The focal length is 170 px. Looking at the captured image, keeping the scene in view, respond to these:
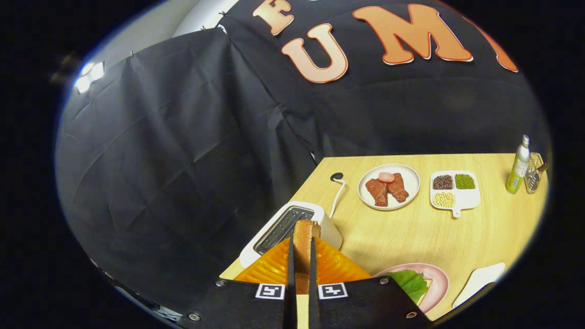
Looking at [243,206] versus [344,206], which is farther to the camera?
[243,206]

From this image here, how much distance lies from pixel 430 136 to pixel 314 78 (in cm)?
62.5

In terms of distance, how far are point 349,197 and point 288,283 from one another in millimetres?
515

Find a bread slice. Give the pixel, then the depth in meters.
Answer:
(304, 245), 0.131 meters

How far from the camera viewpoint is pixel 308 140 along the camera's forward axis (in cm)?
112.6

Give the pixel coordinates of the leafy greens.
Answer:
(410, 283)

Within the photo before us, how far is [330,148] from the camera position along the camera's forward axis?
3.591 ft

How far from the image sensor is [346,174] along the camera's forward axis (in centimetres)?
66.6

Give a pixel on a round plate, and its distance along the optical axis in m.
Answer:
[389, 187], 0.463 m

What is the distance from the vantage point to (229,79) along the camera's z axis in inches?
34.16

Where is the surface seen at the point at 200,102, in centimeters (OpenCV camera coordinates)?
(-49.8, -38.5, 76.9)

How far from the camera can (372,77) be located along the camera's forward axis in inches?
21.35

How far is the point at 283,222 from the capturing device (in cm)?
35.8

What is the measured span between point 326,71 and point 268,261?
0.829 metres

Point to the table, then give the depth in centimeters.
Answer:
(407, 235), 31.6 centimeters

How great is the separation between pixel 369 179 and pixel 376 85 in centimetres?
43.6

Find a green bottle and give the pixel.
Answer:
(518, 165)

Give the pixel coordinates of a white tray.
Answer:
[480, 282]

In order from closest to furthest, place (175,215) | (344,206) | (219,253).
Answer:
1. (344,206)
2. (175,215)
3. (219,253)

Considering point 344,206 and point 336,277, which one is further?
point 344,206

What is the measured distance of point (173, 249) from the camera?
62.0cm

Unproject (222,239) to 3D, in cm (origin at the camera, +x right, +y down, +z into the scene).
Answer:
(-40.1, 47.6, 81.1)

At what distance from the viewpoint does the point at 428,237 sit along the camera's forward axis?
27.3 centimetres
